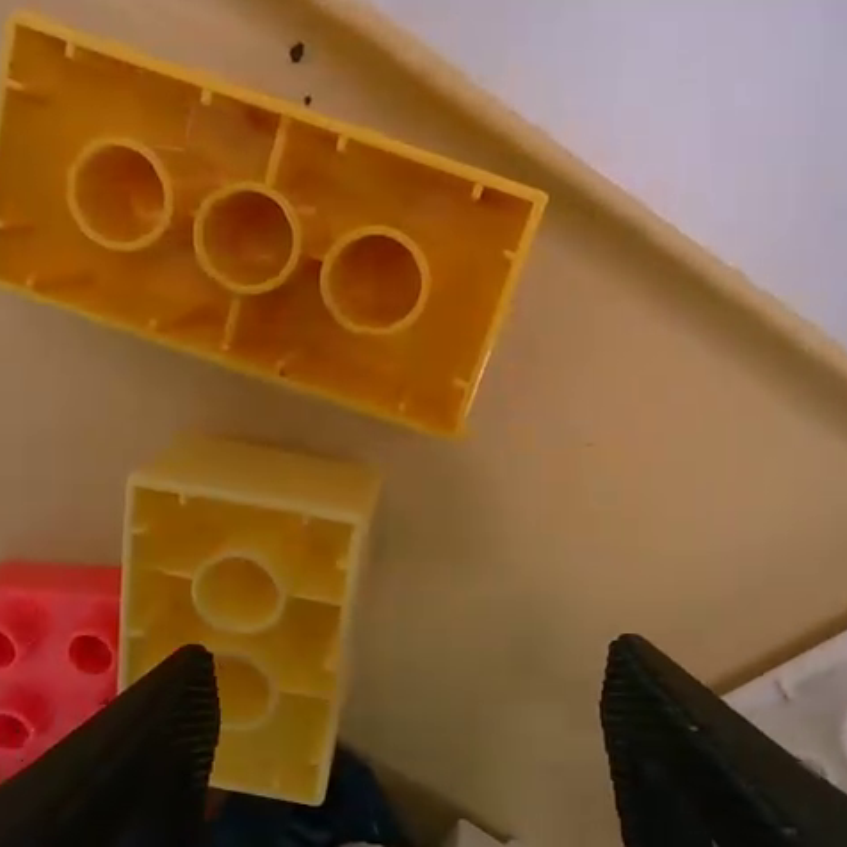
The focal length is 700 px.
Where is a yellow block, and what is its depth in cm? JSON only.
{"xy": [248, 232], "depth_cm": 8.6}
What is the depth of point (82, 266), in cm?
9.0
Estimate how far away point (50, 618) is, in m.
0.113
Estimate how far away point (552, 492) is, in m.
0.111
